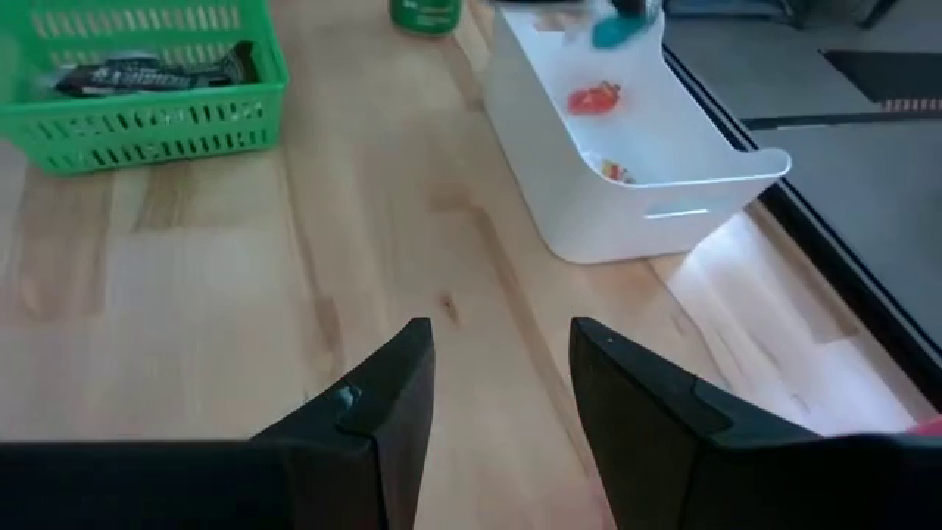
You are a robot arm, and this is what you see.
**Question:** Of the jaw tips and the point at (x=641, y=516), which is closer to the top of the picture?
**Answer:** the jaw tips

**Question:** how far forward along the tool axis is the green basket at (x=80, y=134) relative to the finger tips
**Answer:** approximately 167 mm

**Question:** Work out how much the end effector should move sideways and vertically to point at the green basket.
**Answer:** left: 219 mm, then up: 29 mm

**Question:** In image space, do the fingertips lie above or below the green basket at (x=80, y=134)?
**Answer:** below

